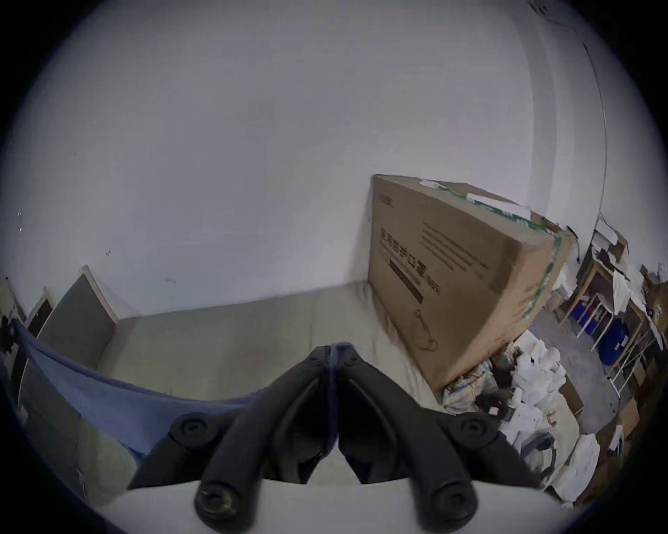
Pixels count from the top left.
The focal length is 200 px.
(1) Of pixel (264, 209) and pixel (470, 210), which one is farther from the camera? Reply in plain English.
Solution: The more distant is pixel (264, 209).
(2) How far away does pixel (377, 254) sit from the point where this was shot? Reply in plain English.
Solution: About 813 mm.
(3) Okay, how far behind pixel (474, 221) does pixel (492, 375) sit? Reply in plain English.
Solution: Pixel (492, 375) is farther by 95 mm.
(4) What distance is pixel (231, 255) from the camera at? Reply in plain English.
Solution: Approximately 722 mm.
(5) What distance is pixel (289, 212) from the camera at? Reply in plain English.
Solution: Maybe 700 mm.
